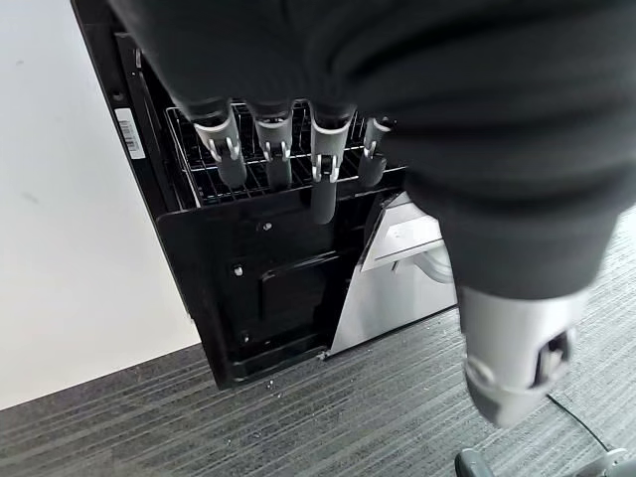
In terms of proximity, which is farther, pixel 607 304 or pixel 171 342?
pixel 607 304

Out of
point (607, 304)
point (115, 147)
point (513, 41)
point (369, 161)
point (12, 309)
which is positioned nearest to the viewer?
point (513, 41)

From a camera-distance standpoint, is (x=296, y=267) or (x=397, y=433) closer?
(x=296, y=267)

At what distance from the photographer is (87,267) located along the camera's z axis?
472 mm

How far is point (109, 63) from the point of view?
0.31m

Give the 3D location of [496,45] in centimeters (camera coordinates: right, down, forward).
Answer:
(2.2, -2.8, 4.1)

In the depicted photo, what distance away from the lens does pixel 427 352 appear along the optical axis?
80.5 cm

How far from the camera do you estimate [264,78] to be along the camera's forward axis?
0.223 ft

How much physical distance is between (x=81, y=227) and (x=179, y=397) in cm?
42.0

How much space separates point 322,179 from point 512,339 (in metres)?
0.12

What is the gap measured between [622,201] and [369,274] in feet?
0.74

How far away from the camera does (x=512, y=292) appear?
67 millimetres

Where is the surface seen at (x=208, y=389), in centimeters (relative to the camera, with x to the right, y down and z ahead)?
(-26.1, 29.2, 68.1)

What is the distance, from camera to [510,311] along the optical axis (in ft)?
0.23

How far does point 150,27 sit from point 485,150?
0.215 ft

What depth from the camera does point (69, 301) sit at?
0.50m

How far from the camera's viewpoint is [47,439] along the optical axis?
58.5 centimetres
